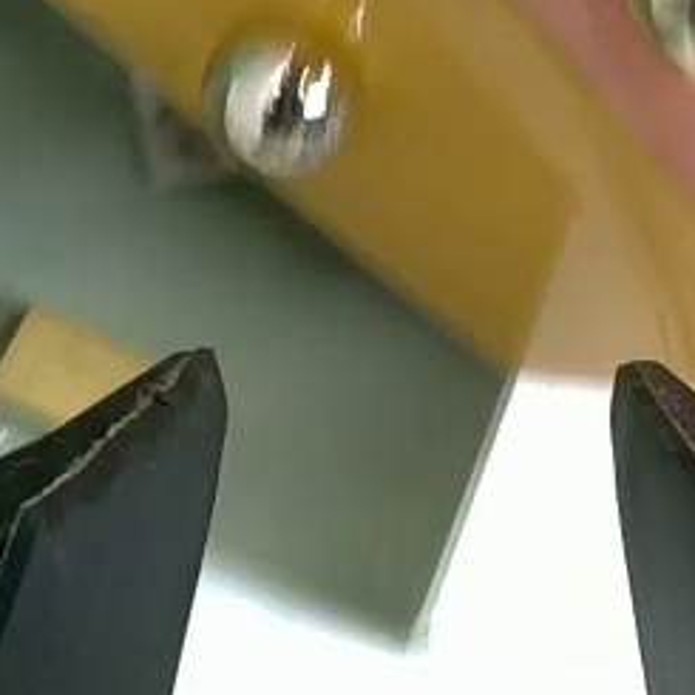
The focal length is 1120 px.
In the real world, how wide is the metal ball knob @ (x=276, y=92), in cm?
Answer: 2.0 centimeters
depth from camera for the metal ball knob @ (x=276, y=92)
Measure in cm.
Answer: 15.8 centimeters
